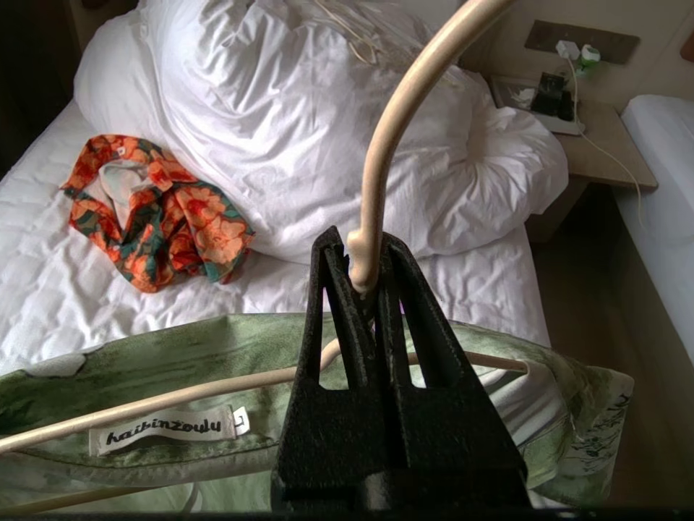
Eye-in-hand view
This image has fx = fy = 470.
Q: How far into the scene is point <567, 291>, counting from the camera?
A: Roughly 182.2 centimetres.
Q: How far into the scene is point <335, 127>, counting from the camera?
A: Roughly 82.7 centimetres.
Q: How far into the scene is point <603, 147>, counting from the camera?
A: Roughly 152.2 centimetres.
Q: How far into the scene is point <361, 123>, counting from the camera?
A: Roughly 84.3 centimetres.
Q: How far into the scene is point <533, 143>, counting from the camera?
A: Roughly 110.9 centimetres.
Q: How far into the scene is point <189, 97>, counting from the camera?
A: Roughly 87.1 centimetres.
